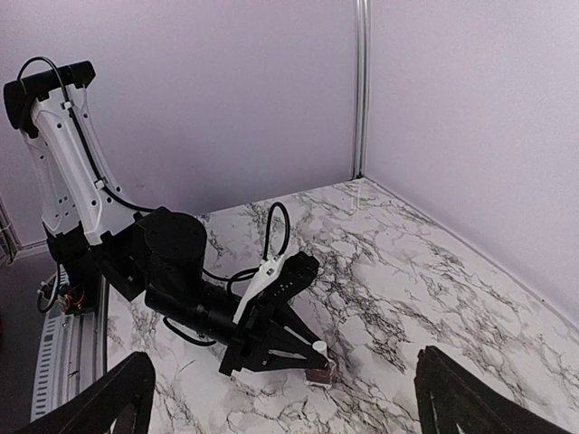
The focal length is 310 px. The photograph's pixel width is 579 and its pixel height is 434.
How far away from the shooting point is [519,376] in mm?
311

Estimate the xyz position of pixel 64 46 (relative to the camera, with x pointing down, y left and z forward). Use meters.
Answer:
(-0.366, 0.473, 0.498)

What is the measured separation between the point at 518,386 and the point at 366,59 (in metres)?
0.852

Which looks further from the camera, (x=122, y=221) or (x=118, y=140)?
(x=118, y=140)

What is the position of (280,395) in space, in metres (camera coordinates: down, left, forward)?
(0.226, 0.001, 0.345)

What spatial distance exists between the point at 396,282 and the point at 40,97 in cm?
58.5

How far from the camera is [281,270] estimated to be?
26.9 centimetres

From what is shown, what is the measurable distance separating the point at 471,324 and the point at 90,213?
1.803 ft

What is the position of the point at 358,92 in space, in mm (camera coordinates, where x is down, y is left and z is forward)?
(-357, -227, 850)

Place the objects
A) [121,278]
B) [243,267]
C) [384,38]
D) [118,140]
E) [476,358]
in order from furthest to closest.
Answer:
[384,38], [118,140], [243,267], [476,358], [121,278]

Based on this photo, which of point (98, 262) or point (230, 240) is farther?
point (230, 240)

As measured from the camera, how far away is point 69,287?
49.8 centimetres

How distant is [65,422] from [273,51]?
2.633 ft

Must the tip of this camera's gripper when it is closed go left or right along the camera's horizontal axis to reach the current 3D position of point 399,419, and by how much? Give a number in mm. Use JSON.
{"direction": "right", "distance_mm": 140}

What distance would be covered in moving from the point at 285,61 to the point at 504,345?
2.532ft

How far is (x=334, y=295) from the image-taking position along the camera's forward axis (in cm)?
49.8

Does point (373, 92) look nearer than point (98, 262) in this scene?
No

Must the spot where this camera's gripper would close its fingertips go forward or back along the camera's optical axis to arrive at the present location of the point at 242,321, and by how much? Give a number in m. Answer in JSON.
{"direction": "forward", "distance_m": 0.195}

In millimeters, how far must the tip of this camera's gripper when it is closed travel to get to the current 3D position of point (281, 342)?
216

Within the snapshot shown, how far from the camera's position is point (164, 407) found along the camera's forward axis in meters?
0.323

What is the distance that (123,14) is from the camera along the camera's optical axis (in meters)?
0.523

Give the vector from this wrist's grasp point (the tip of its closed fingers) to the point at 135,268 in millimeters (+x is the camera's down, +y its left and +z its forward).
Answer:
(6, 157, 211)

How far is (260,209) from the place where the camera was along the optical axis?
0.757m

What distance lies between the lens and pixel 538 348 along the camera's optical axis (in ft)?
1.117

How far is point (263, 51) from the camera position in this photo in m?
0.699

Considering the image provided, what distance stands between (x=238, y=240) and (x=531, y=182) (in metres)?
0.597

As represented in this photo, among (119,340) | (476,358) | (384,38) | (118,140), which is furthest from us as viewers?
(384,38)
